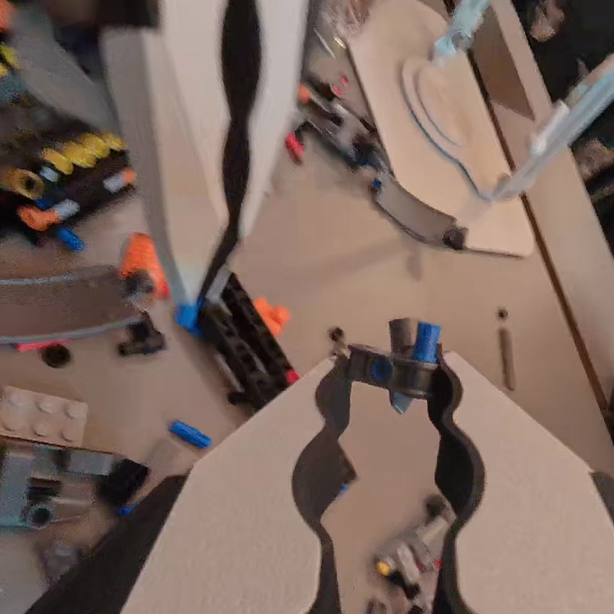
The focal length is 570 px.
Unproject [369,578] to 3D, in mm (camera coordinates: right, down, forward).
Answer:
(28, 123, 237)

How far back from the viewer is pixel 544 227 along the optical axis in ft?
1.710

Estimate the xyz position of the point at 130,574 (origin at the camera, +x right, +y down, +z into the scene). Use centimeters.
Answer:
(-2.3, 3.6, 7.4)

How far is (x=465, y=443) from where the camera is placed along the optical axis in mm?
95

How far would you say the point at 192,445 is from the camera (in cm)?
22.2

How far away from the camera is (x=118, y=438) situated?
0.207 m

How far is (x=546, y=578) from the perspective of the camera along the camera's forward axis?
0.217 ft

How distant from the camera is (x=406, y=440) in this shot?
0.290 metres

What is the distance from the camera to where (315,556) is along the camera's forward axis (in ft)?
0.243

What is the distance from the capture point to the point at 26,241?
22.3cm

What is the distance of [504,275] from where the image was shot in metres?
0.436
